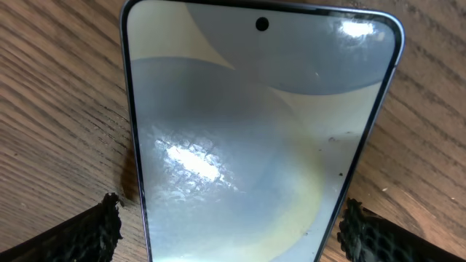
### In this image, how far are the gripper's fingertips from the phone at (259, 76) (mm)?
Looks like 57 millimeters.

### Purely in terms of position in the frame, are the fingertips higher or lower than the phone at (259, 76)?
The fingertips are lower in the frame.

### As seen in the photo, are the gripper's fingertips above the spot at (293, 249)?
Yes.

